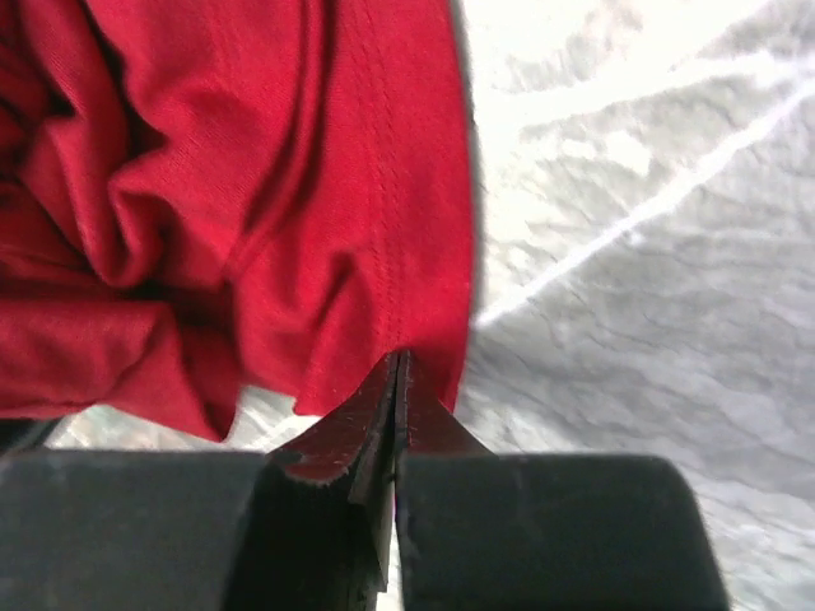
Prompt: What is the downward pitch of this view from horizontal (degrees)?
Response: 48

